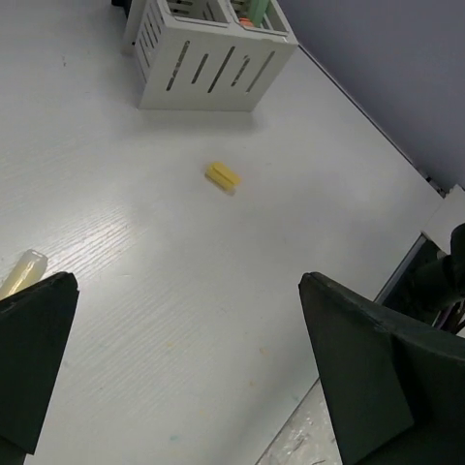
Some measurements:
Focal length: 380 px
> Distance from the jaw tips to the yellow chunk along the approach axis?
Around 29.4 centimeters.
> Please find the distance between the pale yellow pen and the gripper's fingertips.
Around 25.8 centimeters.
> Looking at the image, is the yellow chunk situated on the gripper's left or right?
Right.
